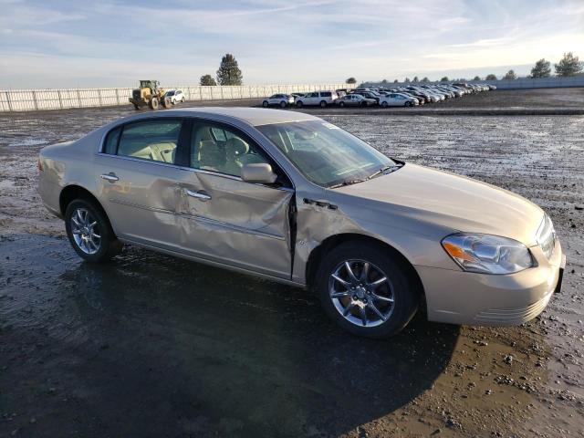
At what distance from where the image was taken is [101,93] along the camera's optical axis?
212 feet

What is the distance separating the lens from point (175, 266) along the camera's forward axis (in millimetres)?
5195

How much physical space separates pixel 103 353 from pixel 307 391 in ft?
5.16

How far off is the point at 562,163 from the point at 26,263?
448 inches

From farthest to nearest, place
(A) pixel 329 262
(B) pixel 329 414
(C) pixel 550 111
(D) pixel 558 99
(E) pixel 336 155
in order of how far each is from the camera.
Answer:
(D) pixel 558 99
(C) pixel 550 111
(E) pixel 336 155
(A) pixel 329 262
(B) pixel 329 414

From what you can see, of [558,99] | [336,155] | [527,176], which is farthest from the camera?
[558,99]

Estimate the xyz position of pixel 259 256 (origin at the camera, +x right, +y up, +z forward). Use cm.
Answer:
(-27, -32, 401)

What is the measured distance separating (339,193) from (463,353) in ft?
4.87

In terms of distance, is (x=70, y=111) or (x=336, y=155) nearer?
(x=336, y=155)

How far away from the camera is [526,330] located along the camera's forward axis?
3.82 m

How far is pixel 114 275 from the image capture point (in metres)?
5.02

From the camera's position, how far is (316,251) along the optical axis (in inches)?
147

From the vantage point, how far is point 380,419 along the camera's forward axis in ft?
9.21

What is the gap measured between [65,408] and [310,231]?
2.03m

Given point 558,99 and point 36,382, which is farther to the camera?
point 558,99

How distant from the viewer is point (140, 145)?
484 cm

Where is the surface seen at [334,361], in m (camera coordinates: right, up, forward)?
(0.30, -1.01, 3.39)

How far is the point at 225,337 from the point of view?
374 cm

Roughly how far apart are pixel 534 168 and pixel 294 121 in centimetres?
834

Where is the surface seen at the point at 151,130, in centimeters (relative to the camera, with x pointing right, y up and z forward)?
(-142, 89, 479)

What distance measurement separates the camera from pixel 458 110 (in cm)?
3097

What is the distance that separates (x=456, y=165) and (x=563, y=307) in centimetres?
780
